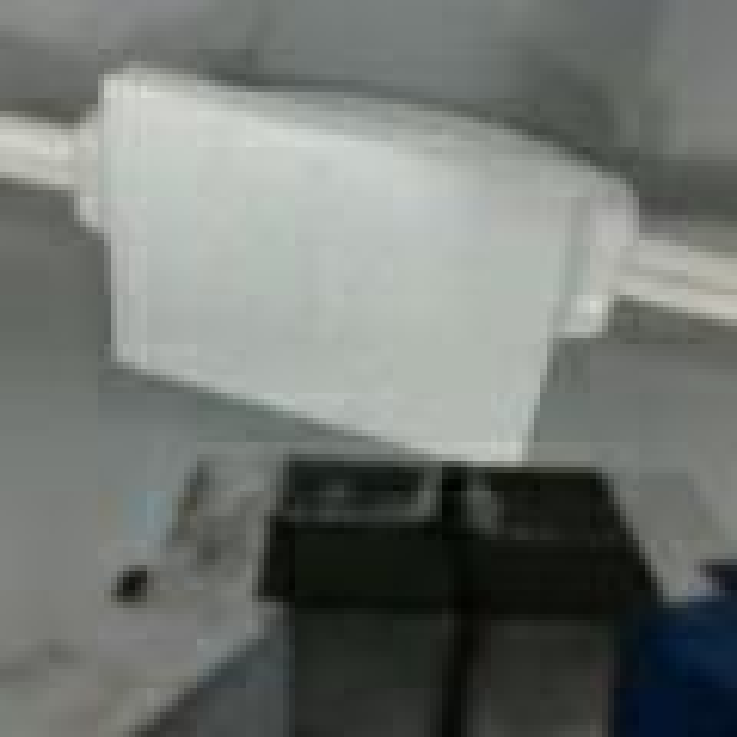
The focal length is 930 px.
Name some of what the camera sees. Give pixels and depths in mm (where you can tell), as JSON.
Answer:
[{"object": "white rectangular block", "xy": [347, 267], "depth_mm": 85}, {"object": "white cable", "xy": [684, 267]}]

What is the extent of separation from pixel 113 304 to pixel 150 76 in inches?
0.87

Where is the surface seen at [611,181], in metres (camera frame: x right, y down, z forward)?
(0.022, -0.023, 0.098)

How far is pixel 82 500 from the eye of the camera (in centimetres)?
13.7

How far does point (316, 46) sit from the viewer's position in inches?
3.92

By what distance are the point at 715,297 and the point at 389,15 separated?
4.6 cm

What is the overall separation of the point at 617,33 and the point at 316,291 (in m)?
0.043

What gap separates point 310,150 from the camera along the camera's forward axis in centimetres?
8.0

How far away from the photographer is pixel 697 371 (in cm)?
11.8

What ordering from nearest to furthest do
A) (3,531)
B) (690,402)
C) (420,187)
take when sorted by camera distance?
(420,187)
(690,402)
(3,531)

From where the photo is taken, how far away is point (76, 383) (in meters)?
0.126

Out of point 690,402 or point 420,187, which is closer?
point 420,187

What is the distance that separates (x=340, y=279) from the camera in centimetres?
8.6

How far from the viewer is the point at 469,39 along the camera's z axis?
0.099 metres

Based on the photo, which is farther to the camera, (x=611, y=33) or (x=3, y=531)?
(x=3, y=531)

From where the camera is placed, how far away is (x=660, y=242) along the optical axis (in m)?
0.099

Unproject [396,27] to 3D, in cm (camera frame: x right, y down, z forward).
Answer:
(0.0, -3.9, 9.9)

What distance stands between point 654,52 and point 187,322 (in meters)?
0.056
